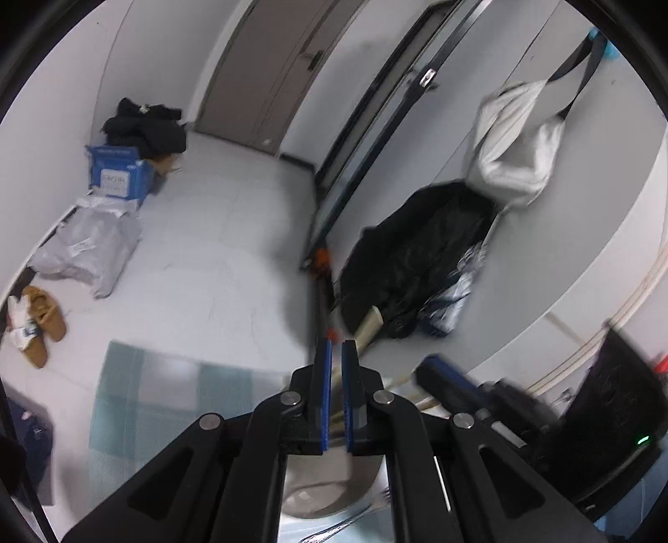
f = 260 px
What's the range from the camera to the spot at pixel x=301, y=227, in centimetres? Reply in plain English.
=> Seen from the camera, the spot at pixel x=301, y=227 lies at a depth of 147.2 centimetres.
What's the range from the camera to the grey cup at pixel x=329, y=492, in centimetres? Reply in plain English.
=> Seen from the camera, the grey cup at pixel x=329, y=492 lies at a depth of 16.5 centimetres.
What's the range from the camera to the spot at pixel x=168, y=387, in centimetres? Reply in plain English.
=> Seen from the camera, the spot at pixel x=168, y=387 lies at a depth of 24.0 centimetres.
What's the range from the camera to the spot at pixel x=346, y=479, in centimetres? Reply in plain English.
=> Seen from the camera, the spot at pixel x=346, y=479 lies at a depth of 17.3 centimetres.
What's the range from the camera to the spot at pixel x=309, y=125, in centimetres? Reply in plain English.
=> Seen from the camera, the spot at pixel x=309, y=125 lies at a depth of 195.1 centimetres.
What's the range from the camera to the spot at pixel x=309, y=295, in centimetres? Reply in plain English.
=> Seen from the camera, the spot at pixel x=309, y=295 lies at a depth of 111.6 centimetres.
